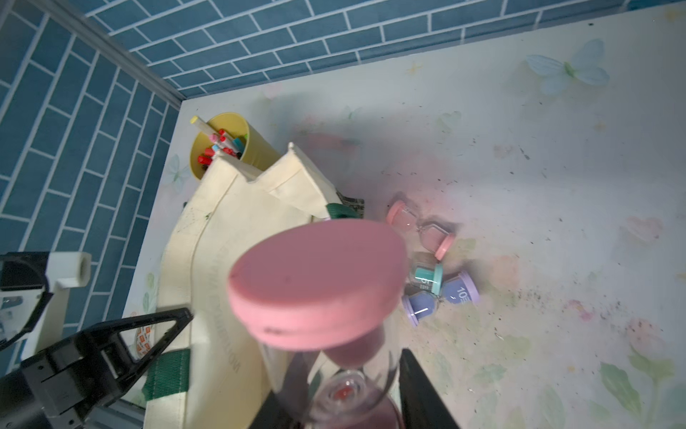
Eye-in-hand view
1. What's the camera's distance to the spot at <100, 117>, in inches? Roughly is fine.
22 inches
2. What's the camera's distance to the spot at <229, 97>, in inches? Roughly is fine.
26 inches
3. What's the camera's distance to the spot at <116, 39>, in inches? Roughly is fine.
22 inches
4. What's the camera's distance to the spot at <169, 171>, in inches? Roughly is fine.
26 inches
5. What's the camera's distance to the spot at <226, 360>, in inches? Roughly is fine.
12 inches
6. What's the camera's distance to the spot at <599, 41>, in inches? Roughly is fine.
15 inches
